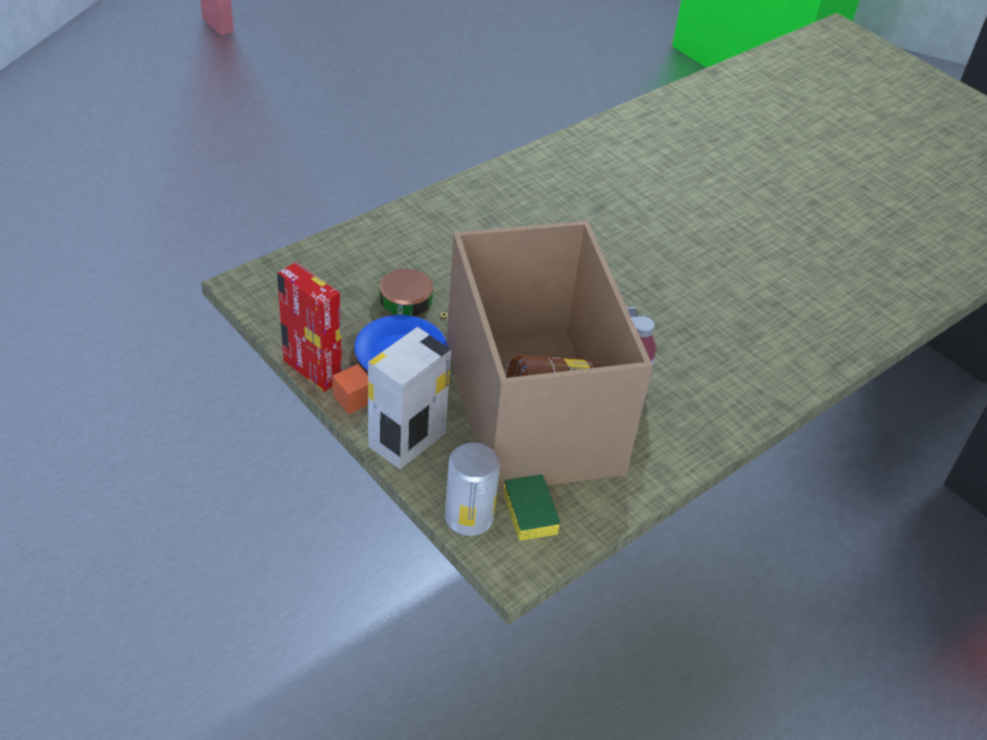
Depth comparison between the sponge at (531,507) and the surface at (965,552): which is farther? Answer: Checking the sponge at (531,507) against the surface at (965,552), the farther from the camera turns out to be the surface at (965,552).
If I'm looking through this camera, how far away is the box at (408,397)? Answer: The distance between the lens and the box at (408,397) is 1.57 metres.
Work out how far the can at (406,292) is from the camera's viewpoint. Answer: The can at (406,292) has a depth from the camera of 1.86 metres.
Which has the larger distance to the camera, the block at (351,388) or the surface at (840,473)? Answer: Of the two, the block at (351,388) and the surface at (840,473), the farther is the surface at (840,473).
What is the distance between the camera and the surface at (180,375)? Answer: From the viewpoint of this photo, the surface at (180,375) is 3.03 metres away.
